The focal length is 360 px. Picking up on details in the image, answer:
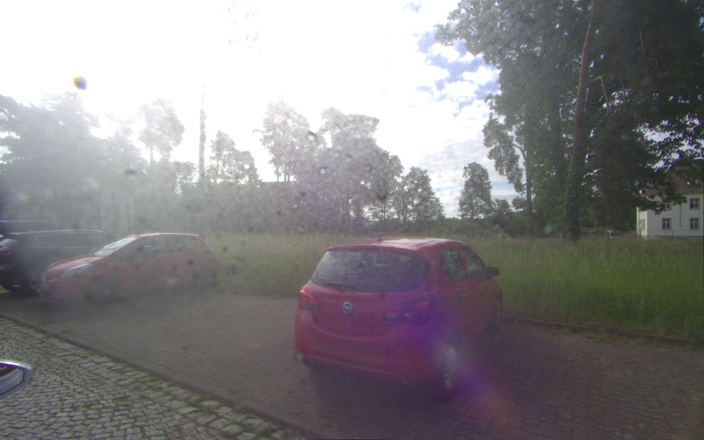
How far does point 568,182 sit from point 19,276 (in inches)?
988

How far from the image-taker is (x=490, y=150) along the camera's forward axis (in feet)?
147

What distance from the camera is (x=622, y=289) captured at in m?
6.45

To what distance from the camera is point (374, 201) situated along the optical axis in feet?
181

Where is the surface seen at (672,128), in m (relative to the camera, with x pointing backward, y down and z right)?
(-20.32, -5.32, 18.06)

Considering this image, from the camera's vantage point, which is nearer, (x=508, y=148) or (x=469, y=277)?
(x=469, y=277)

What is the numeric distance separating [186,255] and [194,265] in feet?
1.13

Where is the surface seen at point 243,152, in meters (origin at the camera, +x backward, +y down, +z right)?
(-75.34, -14.98, -22.86)

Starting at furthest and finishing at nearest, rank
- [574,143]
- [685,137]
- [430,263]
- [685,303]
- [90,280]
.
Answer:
[685,137]
[574,143]
[90,280]
[685,303]
[430,263]

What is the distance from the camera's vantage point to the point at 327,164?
177ft

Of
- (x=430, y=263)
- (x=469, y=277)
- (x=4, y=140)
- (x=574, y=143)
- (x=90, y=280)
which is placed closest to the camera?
(x=430, y=263)

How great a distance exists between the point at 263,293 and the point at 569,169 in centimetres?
2520

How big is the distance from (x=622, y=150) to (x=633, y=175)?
1.69 meters

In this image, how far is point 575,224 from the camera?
71.9ft

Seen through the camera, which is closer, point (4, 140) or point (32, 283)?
point (32, 283)

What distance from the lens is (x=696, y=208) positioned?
2785 inches

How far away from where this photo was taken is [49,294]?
24.7ft

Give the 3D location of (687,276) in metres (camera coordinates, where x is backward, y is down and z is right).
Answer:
(-5.95, 0.79, 5.53)

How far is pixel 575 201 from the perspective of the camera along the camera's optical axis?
21738mm

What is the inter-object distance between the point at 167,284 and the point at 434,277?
7.73m

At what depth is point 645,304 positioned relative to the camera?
18.6 feet

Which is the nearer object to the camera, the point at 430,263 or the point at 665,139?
the point at 430,263

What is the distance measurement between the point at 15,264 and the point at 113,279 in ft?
9.21
